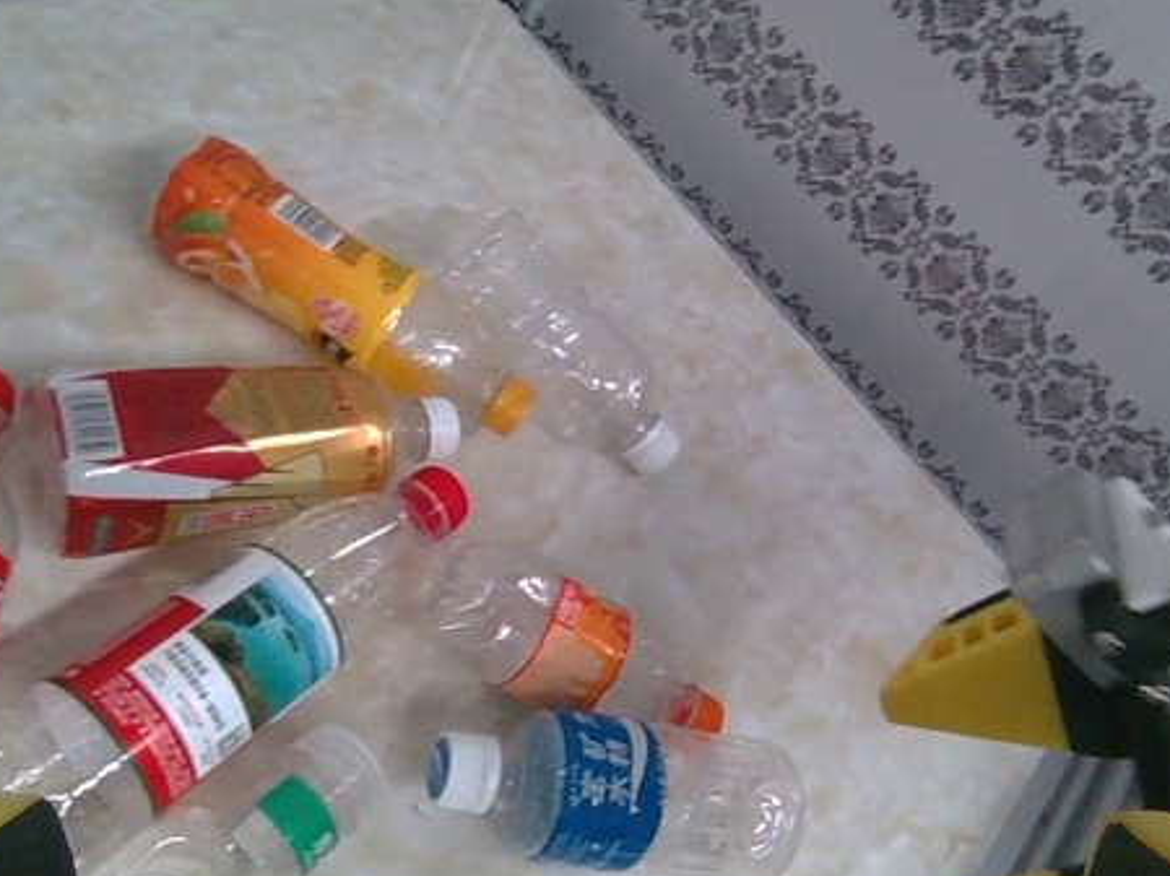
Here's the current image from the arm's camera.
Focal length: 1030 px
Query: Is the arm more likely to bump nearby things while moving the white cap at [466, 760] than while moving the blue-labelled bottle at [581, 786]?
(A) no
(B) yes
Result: (A)
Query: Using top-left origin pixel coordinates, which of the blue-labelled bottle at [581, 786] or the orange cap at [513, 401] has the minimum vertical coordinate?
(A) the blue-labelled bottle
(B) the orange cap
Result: (B)
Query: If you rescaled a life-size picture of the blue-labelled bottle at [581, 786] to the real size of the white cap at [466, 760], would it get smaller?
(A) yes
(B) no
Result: (A)
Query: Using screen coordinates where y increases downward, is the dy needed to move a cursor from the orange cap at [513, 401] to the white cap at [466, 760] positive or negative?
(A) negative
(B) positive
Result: (B)
